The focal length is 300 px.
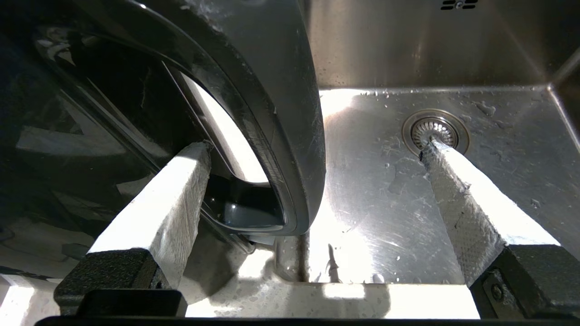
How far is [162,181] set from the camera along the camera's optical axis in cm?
10.5

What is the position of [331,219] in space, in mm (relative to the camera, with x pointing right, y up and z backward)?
(66, -83, -482)

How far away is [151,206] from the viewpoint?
92 millimetres

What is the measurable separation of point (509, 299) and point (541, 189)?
0.535m

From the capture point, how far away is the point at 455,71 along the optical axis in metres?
0.535

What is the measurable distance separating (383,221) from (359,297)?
0.895ft

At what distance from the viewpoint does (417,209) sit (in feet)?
1.578

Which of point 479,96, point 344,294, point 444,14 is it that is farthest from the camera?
point 479,96

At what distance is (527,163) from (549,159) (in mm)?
38

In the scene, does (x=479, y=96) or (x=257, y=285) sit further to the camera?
(x=479, y=96)

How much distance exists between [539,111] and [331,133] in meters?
0.384

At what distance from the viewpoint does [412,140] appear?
535 mm

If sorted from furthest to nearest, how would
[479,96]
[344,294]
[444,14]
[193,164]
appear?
[479,96]
[444,14]
[344,294]
[193,164]

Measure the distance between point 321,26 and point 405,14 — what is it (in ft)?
0.415

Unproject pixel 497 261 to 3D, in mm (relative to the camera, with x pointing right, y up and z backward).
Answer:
(57, -26, -80)

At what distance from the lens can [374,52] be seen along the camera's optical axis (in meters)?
0.506

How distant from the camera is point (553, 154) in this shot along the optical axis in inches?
19.73

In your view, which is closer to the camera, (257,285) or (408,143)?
(257,285)

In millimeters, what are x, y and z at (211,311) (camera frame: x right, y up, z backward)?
(-61, -110, -226)

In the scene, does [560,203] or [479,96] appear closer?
[560,203]

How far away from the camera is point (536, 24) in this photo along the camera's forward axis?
452 mm

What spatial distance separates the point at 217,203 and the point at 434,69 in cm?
51.4

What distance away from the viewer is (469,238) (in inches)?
3.72
